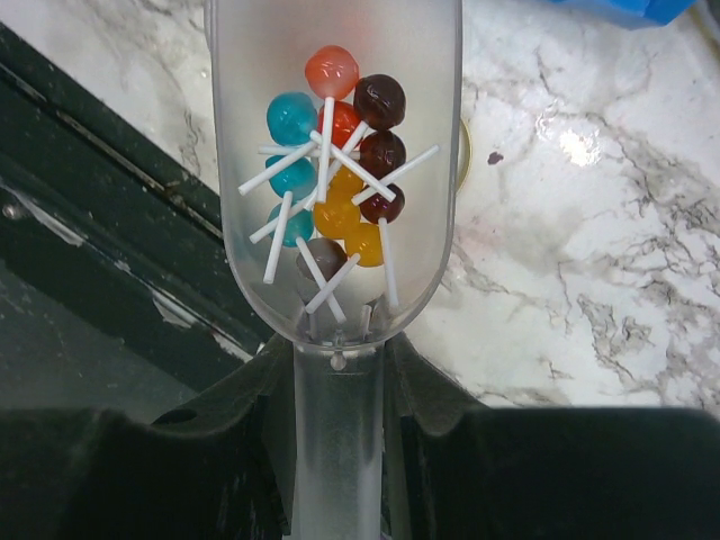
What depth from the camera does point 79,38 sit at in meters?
0.26

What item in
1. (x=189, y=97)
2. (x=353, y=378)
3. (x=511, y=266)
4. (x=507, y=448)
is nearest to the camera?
(x=507, y=448)

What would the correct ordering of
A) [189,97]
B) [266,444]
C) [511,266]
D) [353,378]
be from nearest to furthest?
[266,444], [353,378], [189,97], [511,266]

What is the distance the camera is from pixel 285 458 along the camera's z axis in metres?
0.09

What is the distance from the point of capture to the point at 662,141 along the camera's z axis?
0.27m

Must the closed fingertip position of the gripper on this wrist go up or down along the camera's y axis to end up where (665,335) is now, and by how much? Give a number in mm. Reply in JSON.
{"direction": "down", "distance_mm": 27}

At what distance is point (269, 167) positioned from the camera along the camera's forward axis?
11.3cm

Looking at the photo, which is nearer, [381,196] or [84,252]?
[381,196]

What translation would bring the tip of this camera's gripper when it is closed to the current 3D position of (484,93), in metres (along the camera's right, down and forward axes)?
(0.078, -0.127, 0.114)

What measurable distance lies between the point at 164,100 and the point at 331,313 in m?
0.23

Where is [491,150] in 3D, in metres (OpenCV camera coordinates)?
(0.080, -0.077, 0.277)

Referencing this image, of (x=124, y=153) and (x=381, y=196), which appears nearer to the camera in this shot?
(x=381, y=196)

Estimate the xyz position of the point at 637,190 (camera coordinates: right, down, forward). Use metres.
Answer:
(0.177, -0.053, 0.283)

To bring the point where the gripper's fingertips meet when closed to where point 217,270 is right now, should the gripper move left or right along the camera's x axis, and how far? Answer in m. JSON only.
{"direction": "left", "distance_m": 0.101}

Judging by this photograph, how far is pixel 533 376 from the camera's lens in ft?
1.14

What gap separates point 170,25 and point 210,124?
0.06 meters

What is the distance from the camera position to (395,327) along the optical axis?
11.9 cm

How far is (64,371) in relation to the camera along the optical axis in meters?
0.36

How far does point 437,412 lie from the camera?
7.4 cm

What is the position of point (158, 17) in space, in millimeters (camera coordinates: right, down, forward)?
(-120, -150, 255)

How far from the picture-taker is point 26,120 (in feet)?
0.93

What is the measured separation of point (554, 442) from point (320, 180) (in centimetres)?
9.4

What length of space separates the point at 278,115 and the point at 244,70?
1.3cm

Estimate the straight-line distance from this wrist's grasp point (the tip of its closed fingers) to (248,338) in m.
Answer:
0.21

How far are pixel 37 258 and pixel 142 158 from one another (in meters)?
0.12

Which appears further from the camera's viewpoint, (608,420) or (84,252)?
(84,252)

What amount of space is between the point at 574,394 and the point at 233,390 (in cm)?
33.7
